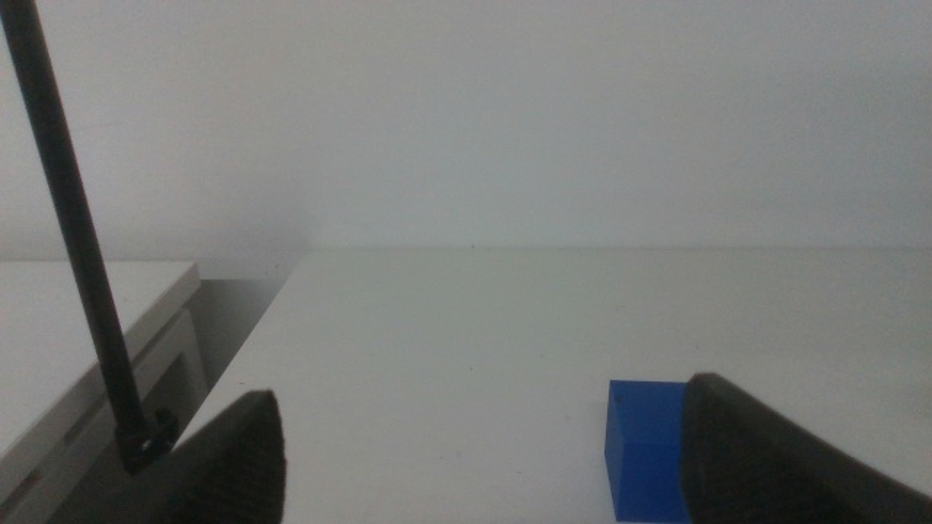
Q: Give the along-axis distance from the fingertip plane to the thin black rod seen at (x=80, y=249).
A) 22 cm
B) 31 cm
A: B)
Q: If you want to line up with the thin black rod seen at (x=80, y=249), is it a left or a right move?
A) right
B) left
A: B)
